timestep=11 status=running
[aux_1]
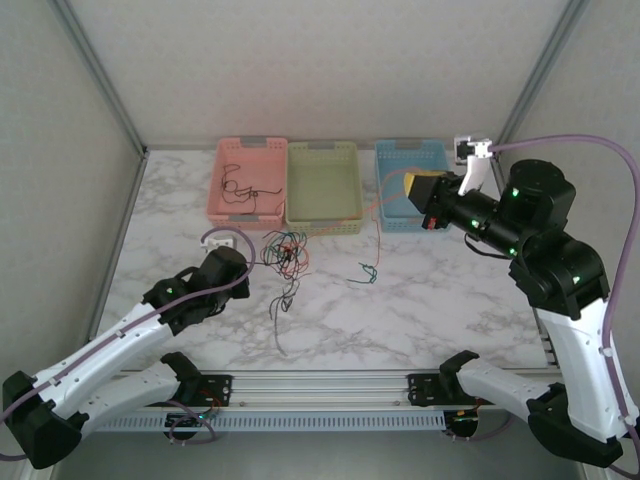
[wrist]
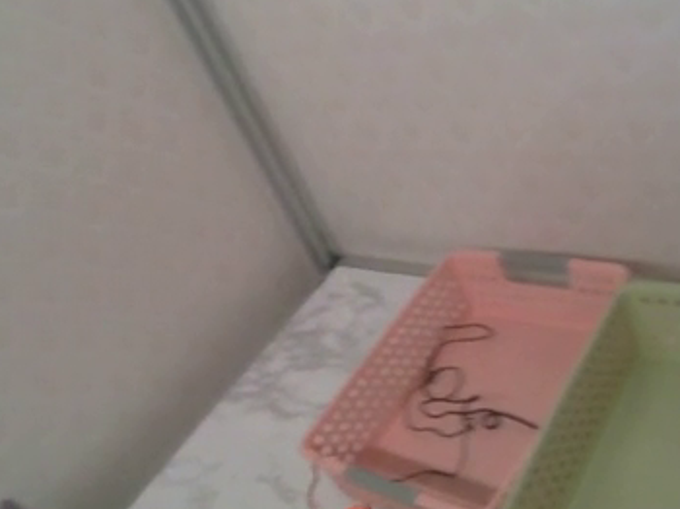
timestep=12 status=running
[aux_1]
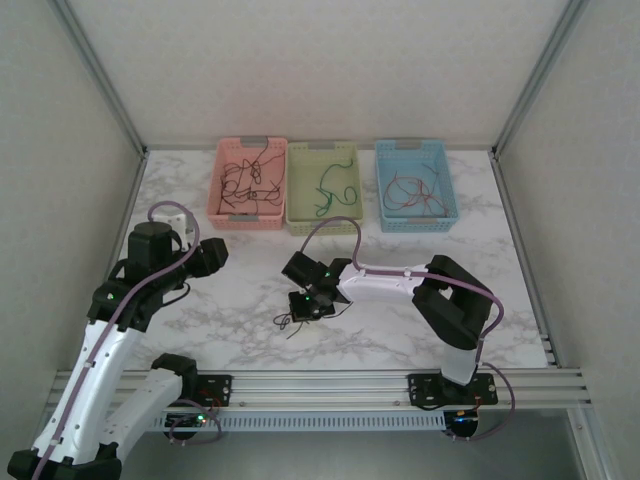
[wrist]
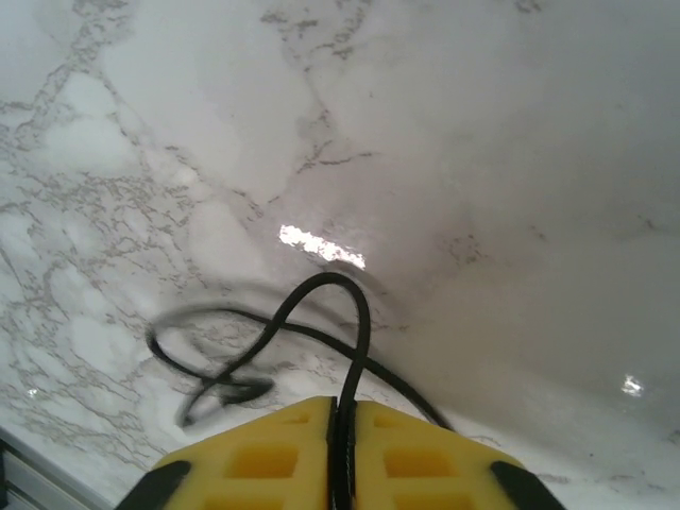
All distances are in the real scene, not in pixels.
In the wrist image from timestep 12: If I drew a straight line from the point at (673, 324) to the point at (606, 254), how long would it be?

Around 1.8 centimetres

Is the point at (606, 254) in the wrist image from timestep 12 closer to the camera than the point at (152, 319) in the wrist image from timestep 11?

Yes

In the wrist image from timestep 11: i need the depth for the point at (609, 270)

Around 71.5 centimetres

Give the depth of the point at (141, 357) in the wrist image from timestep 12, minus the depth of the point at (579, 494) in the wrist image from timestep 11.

-48.7 centimetres

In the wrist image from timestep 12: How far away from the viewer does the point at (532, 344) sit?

Around 8.7 centimetres

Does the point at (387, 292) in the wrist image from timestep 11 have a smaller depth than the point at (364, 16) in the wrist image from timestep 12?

No

